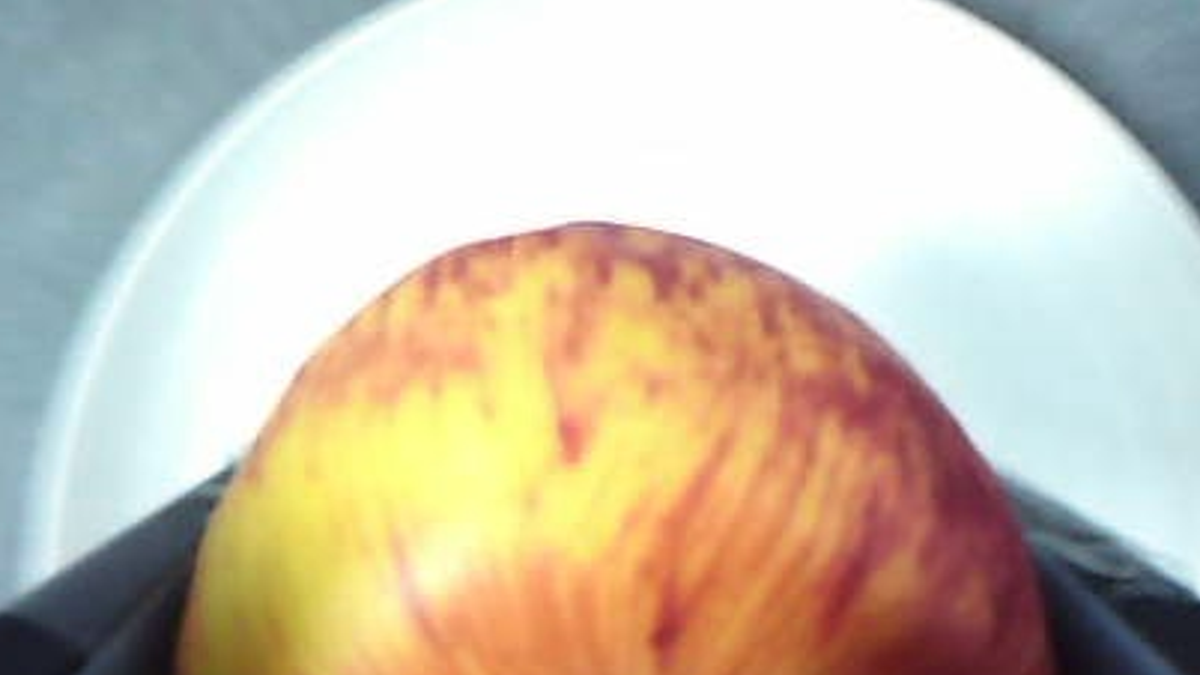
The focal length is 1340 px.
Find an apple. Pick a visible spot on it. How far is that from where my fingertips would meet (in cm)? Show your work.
Where the fingertips would meet: at (613, 492), depth ≈ 13.4 cm
Apple: at (607, 542), depth ≈ 8.4 cm
Ahead = object depth - fingertip depth = 8.4 - 13.4 = -5.0 cm
Right of the fingertips ≈ 0.0 cm
Down from the fingertips ≈ -0.7 cm
Total distance = √(ahead² + right² + down²) = √((-5.0)² + 0.0² + (-0.7)²) = 5.0 cm
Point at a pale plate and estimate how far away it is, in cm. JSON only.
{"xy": [792, 109], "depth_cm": 24.0}
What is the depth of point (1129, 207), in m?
0.221
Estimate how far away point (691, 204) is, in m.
0.250
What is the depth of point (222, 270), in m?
0.238
